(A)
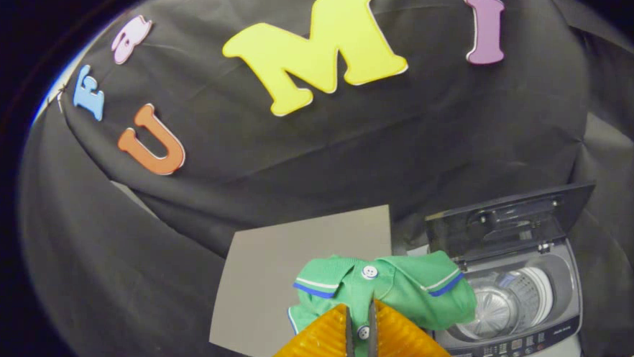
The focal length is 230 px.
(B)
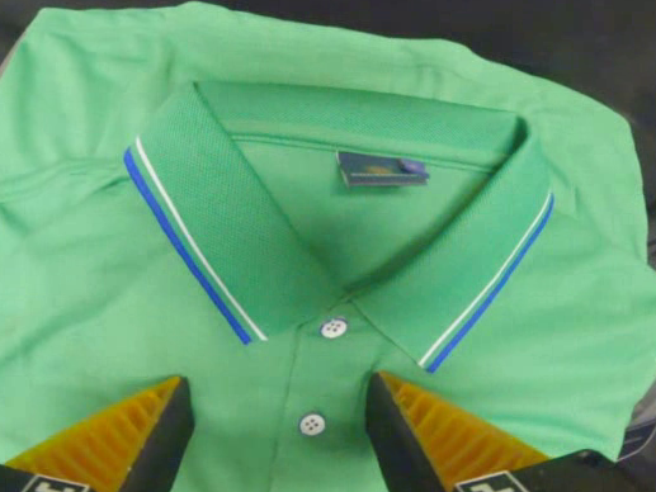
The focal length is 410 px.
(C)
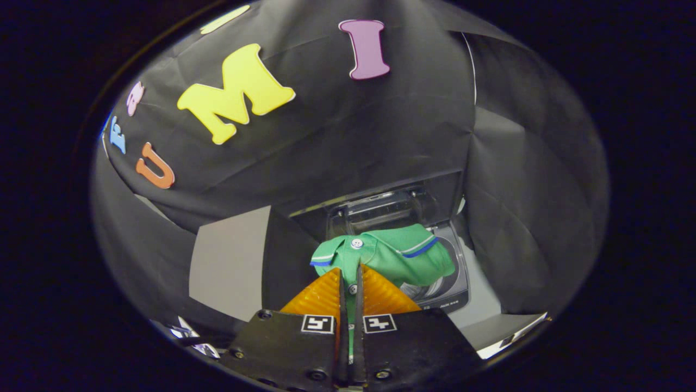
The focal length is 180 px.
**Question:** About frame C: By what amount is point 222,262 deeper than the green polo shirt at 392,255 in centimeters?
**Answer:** 15.2 centimetres

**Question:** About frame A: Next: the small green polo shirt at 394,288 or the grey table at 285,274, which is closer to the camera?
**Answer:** The small green polo shirt

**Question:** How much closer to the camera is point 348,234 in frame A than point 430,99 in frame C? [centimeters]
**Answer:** 13.6 centimetres

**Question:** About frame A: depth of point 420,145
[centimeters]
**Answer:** 64.0 centimetres

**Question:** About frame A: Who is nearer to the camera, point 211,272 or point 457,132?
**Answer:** Point 457,132

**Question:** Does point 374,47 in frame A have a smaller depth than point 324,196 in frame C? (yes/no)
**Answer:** Yes

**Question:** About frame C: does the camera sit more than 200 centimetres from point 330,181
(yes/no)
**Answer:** No

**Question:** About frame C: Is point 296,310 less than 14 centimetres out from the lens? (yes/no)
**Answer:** Yes

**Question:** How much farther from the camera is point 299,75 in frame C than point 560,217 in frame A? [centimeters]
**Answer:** 9.9 centimetres

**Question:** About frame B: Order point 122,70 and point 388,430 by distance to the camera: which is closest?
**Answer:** Point 388,430

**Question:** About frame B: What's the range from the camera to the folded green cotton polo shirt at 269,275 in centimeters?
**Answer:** 12.6 centimetres

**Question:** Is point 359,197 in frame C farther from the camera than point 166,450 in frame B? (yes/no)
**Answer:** Yes

